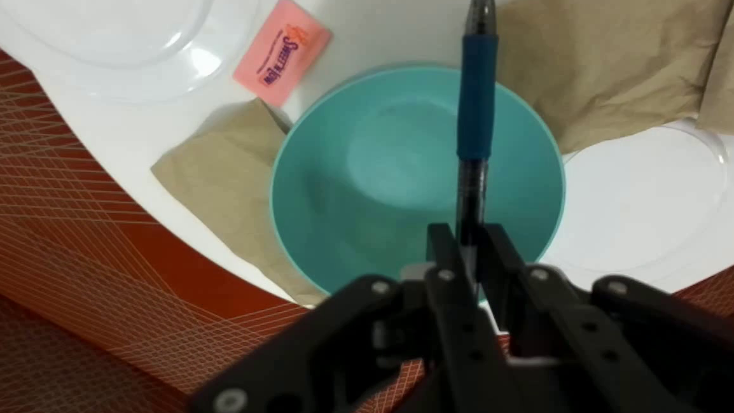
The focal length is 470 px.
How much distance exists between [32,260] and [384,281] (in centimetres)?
76.9

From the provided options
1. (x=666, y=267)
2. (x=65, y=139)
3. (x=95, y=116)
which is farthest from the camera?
(x=65, y=139)

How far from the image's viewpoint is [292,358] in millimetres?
95

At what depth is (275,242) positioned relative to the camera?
0.36 metres

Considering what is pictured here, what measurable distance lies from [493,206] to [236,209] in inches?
7.31

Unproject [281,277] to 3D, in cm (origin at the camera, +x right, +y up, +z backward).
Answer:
(-6.9, -5.7, -38.0)

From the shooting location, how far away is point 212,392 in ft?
0.28

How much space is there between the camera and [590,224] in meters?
0.35

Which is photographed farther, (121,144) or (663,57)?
(121,144)

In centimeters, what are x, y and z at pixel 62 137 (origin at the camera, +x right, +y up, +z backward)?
(-38.4, 8.8, -60.1)

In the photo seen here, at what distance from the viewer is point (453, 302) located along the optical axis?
10.8cm

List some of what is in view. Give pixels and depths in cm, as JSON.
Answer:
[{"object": "plates", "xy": [133, 76], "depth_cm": 29.6}, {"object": "pen", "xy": [474, 126], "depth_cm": 14.7}, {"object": "blue bowl", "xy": [376, 158], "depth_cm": 32.3}, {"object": "napkins", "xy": [605, 50], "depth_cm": 28.0}]

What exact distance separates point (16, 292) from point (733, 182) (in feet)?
3.01

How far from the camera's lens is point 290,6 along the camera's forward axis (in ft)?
0.89

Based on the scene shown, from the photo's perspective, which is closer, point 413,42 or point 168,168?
point 413,42

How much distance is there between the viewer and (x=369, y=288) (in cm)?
11.9

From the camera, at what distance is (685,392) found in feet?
0.34

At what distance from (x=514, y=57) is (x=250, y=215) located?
214 mm
